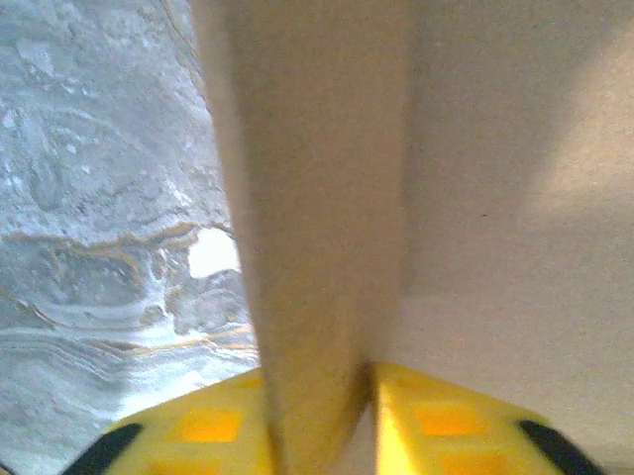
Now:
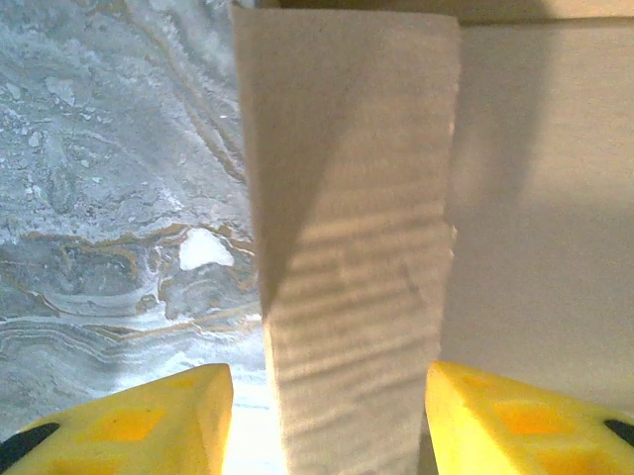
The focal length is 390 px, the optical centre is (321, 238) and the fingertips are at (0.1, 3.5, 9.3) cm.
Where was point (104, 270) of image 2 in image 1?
[101, 277]
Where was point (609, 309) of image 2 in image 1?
out of view
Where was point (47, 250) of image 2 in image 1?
[34, 253]
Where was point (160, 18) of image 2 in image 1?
out of view
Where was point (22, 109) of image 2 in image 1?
out of view
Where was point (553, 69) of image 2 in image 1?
out of view
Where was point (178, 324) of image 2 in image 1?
[190, 340]
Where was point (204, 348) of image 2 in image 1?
[221, 368]
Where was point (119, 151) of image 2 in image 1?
[111, 134]
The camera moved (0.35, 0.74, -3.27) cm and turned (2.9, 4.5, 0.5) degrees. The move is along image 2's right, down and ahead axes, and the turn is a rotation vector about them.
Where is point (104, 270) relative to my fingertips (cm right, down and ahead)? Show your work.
In image 1: (101, 277)
Lens distortion: small
Without the rotation = (101, 277) rotated by (-2.9, -4.5, -0.5) degrees = (57, 302)
Parallax in x = 57 - 104 = -47 px
Pixels from centre = 57 - 321 = -264 px
Depth = (focal length * move right - pixels from centre * move ahead) / parallax = (390 * 0.35 - (-264) * (-3.27)) / (-47) = (136.5 - 863.28) / (-47) = -726.78 / (-47) = 15.5 cm
Right of the camera = (x - centre x) * depth / focal length = (104 - 321) * 15.5 / 390 = -8.6 cm
Down from the camera = (y - centre y) * depth / focal length = (270 - 238) * 15.5 / 390 = 1.3 cm
From the fingertips = (right, down, depth) - fingertips = (-8.6, 1.3, 15.5) - (0.1, 3.5, 9.3) = (-8.7, -2.2, 6.2) cm
Would closing now pinch that exact spot? no
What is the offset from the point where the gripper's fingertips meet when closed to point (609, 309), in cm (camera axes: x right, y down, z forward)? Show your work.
In image 1: out of view, so can't triangulate
Depth ≈ 18.0 cm
Right of the camera ≈ 13.5 cm
Down from the camera ≈ 3.3 cm
From the fingertips = (right, down, depth) - fingertips = (13.5, 3.3, 18.0) - (0.1, 3.5, 9.3) = (13.4, -0.2, 8.7) cm
Would closing now pinch that exact spot? no
